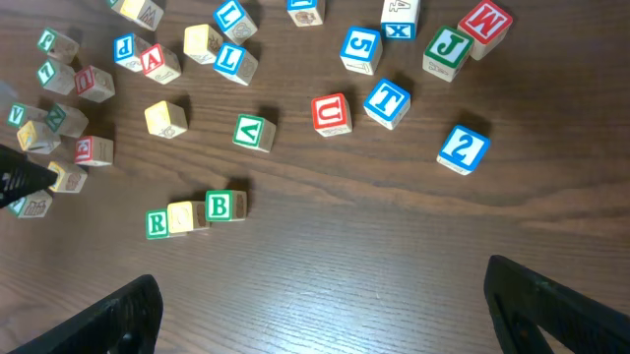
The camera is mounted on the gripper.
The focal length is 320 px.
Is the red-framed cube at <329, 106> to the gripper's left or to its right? right
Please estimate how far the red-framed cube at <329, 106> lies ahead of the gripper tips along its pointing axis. 21.8 cm
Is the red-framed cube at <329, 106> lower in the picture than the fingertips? no
